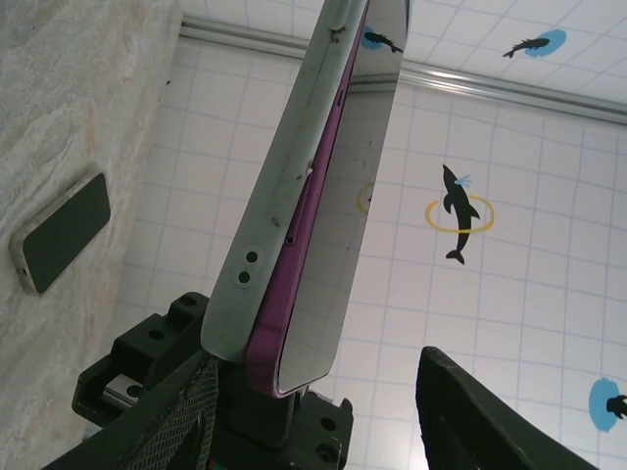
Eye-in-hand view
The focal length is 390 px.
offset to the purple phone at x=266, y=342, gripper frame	left: 12 millimeters, up: 12 millimeters, back: 4 millimeters
